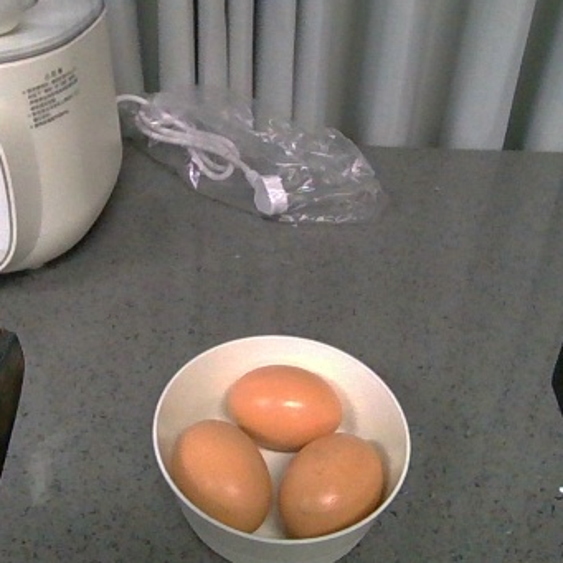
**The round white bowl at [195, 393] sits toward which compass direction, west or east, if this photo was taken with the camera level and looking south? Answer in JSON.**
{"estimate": "east"}

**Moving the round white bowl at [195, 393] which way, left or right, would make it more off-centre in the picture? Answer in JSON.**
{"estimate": "left"}

